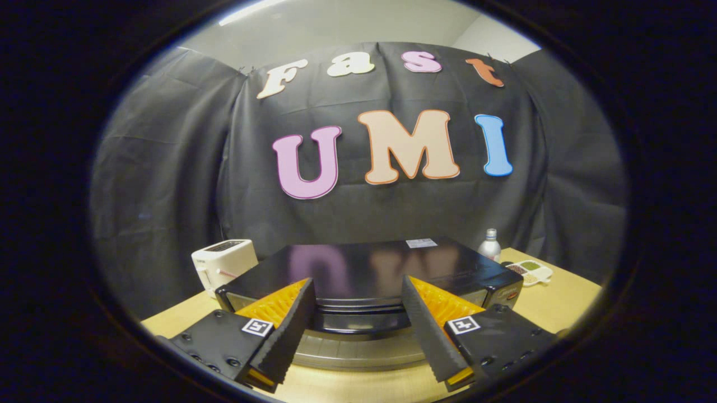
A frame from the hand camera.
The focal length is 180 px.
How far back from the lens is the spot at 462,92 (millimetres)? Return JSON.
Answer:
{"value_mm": 554}
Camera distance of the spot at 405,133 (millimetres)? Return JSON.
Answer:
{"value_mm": 594}
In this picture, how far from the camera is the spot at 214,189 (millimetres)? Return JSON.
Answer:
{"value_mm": 654}
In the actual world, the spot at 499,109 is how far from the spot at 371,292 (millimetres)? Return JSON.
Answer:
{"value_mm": 958}
